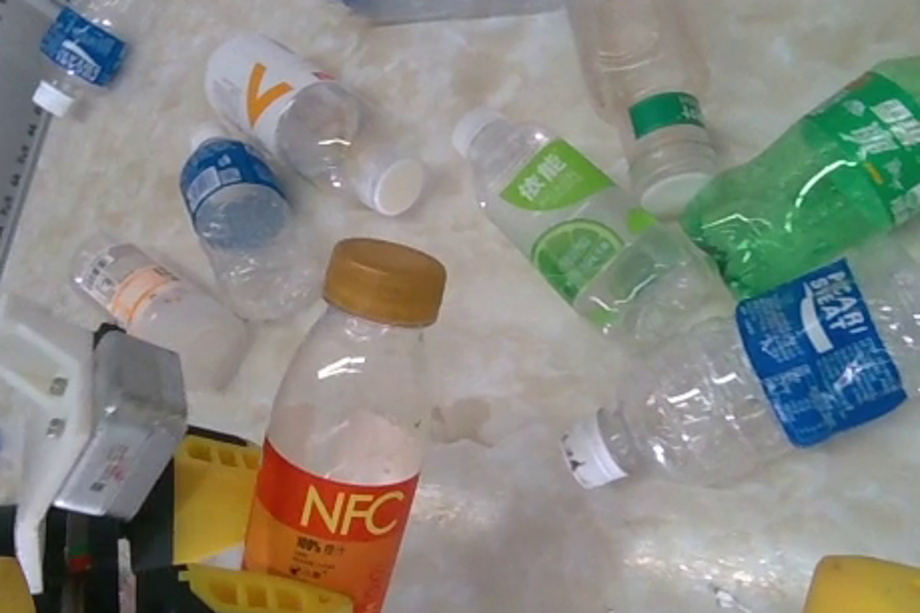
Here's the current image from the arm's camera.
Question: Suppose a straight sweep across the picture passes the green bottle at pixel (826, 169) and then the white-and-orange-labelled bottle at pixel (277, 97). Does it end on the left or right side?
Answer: left

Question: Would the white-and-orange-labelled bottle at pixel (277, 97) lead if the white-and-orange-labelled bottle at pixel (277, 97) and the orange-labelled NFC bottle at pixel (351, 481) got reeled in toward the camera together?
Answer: no

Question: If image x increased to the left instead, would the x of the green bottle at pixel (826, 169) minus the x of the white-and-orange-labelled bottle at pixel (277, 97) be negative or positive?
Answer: negative

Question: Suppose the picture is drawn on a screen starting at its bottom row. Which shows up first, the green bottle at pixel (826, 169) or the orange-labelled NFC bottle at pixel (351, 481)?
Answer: the orange-labelled NFC bottle

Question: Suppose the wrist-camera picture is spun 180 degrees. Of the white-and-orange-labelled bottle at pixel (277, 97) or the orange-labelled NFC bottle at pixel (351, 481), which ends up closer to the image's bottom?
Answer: the white-and-orange-labelled bottle

